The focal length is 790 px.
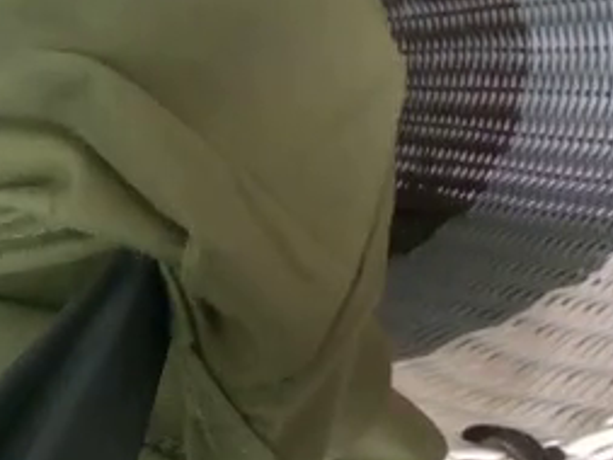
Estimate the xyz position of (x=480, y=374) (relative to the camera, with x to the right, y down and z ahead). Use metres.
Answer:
(0.081, 0.066, 0.352)

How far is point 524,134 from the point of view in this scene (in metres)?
0.594

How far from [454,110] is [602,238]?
0.194 m

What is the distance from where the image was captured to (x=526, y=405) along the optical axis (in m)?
0.301

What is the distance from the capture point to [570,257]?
0.474 m

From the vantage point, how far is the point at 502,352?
374 mm

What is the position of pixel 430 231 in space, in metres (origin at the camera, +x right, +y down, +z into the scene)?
(0.094, 0.001, 0.580)

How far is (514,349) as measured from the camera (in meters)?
0.375

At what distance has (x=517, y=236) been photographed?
524 mm

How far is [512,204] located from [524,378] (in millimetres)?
249

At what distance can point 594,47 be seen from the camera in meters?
0.547

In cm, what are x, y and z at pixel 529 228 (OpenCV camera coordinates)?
(15.5, -0.1, 52.8)

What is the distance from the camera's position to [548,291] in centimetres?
44.1

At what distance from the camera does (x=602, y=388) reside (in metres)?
0.306

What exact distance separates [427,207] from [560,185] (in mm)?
106
